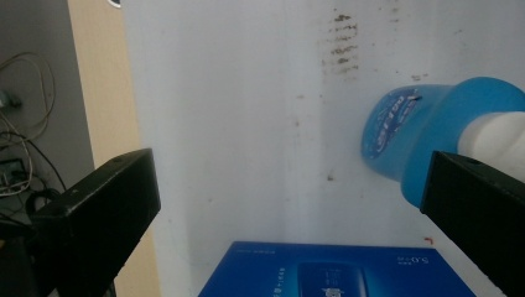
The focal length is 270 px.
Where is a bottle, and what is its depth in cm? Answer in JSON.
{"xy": [421, 116], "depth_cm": 17.4}
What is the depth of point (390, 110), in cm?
23.4
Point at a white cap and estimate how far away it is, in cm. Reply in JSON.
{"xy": [490, 144], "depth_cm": 11.7}
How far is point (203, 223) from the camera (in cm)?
36.1
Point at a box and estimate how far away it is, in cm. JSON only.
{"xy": [265, 269], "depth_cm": 28.6}
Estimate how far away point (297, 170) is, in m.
0.327
